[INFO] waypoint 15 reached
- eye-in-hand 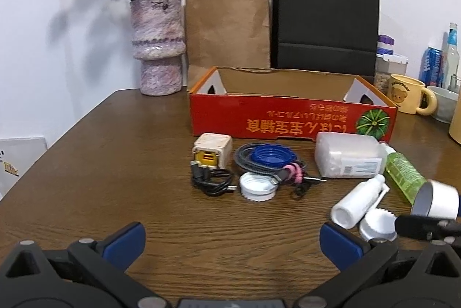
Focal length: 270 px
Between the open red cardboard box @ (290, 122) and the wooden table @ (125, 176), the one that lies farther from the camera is the open red cardboard box.
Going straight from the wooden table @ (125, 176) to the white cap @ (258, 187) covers 175 mm.
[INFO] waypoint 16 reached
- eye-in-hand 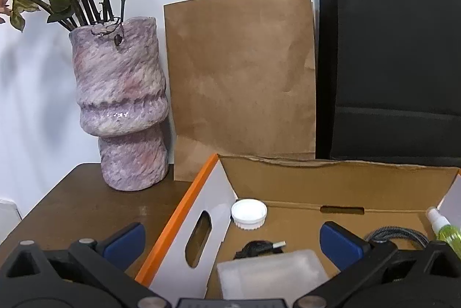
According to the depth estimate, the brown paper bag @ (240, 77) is 347 mm from the camera.
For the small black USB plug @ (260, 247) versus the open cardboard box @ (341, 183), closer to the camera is the small black USB plug.
